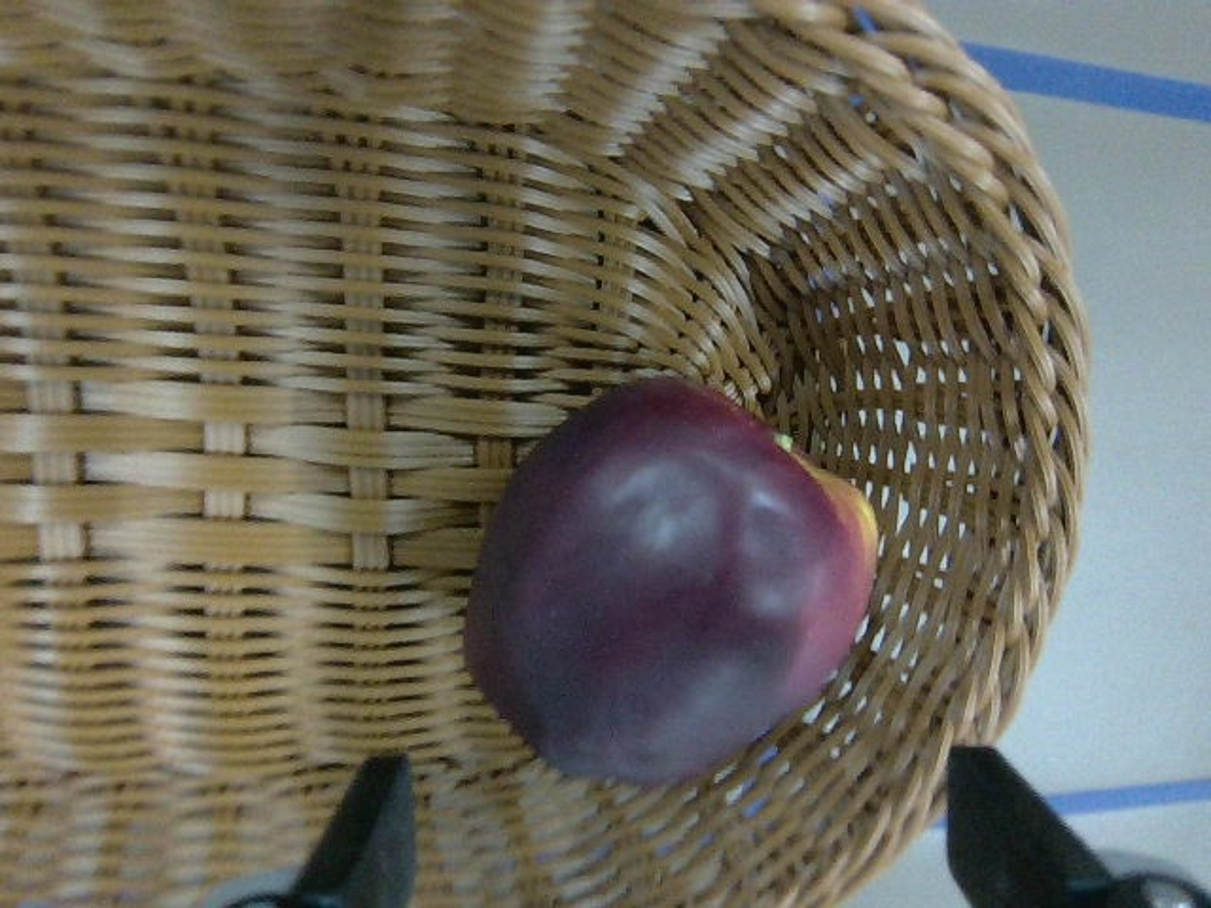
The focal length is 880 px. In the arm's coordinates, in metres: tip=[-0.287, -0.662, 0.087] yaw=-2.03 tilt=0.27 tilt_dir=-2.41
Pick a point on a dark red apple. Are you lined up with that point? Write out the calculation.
Dark red apple: at (674, 572)
Spot straight below the gripper: (632, 700)
Offset right in the image ≈ 0.008 m
Offset up in the image ≈ 0.029 m
Image right, in the arm's axes = (cos(yaw), sin(yaw)) = (cos(-2.03), sin(-2.03)) = (-0.443, -0.896)
Image up, in the arm's axes = (-sin(yaw), cos(yaw)) = (0.896, -0.443)
Move = offset right × image right + offset up × image up = 0.008 × (-0.443, -0.896) + 0.029 × (0.896, -0.443) = (0.022, -0.020) m
Target = tip + move = (-0.287, -0.662) + (0.022, -0.020) = (-0.265, -0.682) m
Distance to move = √(0.022² + (-0.020)²) = 0.030 m
Lined up (within 0.02 m)? 0.030 ≥ 0.02, so no
